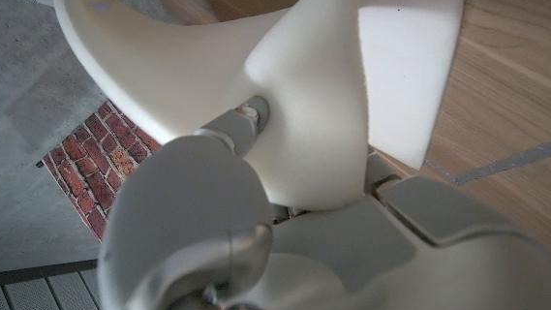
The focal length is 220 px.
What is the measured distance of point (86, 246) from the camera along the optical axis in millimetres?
1517

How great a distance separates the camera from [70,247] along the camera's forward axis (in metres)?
1.417

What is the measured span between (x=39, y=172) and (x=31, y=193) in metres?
0.119

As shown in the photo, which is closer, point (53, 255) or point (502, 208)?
point (502, 208)

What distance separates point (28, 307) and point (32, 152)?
0.800 meters

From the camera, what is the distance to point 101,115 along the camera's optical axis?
3.219 feet

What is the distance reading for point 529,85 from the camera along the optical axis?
234 mm

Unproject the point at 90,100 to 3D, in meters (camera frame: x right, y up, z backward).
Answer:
(-0.870, 0.236, -1.020)

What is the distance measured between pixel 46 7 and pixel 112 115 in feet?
1.243

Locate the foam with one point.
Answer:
[309, 108]

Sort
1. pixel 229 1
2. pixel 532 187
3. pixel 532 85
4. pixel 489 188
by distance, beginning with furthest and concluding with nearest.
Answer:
pixel 229 1 > pixel 489 188 > pixel 532 187 > pixel 532 85

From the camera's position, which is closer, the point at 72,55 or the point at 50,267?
the point at 72,55

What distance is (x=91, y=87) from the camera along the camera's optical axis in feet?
3.267

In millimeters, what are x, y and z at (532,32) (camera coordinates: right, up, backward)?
(239, 104, -204)

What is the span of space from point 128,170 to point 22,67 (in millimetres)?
483

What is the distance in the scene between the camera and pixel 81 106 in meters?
1.005

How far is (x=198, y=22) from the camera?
839 mm

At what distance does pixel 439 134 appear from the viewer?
368 millimetres
